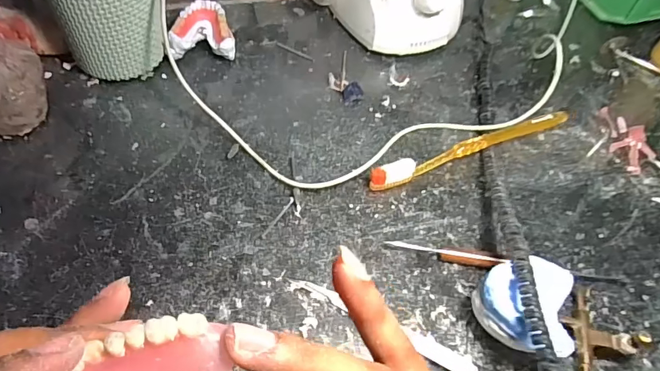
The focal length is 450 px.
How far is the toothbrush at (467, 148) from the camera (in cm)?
37.6
